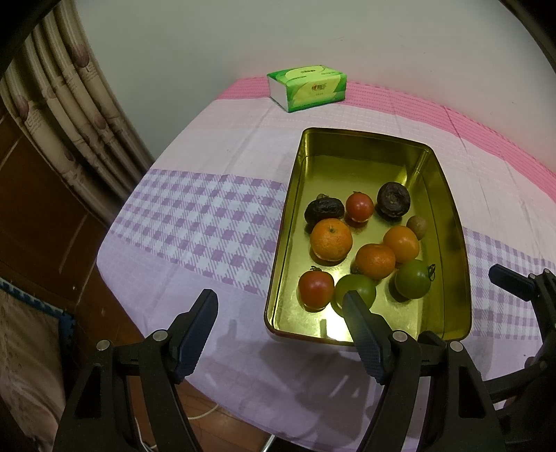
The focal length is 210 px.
> Can you tell how far pixel [326, 116] is from the camera? I need it in cm. Answer in JSON.
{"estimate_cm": 33.7}
> From the camera's viewpoint, is pixel [122, 296] closer in than pixel [171, 166]? Answer in JSON.
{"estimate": true}
> Where in the image can you see a checked tablecloth? Answer in JSON.
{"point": [209, 223]}
> Give the pixel coordinates of a green tissue pack. Answer in JSON.
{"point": [308, 87]}
